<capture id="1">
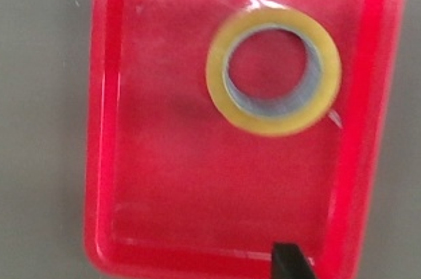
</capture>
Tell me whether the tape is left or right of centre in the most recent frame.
right

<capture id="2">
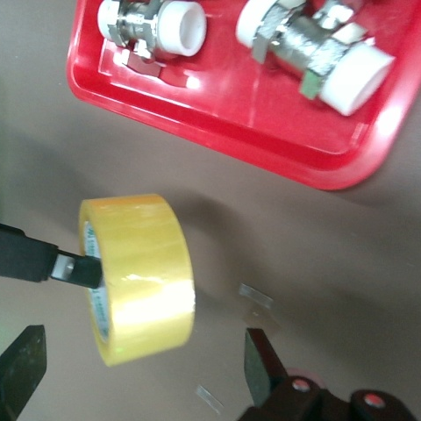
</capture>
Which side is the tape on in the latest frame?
left

